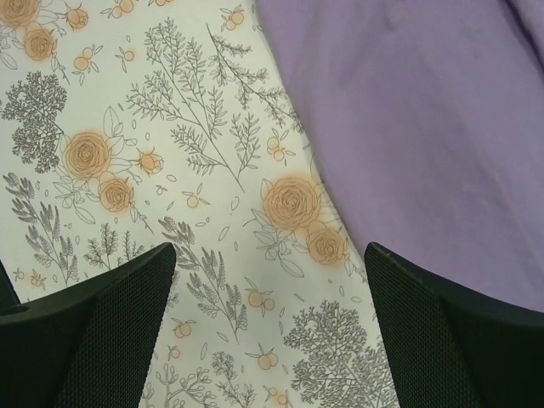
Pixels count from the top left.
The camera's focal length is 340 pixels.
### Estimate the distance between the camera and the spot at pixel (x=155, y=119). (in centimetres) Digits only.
26.6

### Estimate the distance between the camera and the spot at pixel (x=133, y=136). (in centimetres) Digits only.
26.8

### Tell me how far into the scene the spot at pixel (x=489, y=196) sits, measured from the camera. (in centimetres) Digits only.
23.6

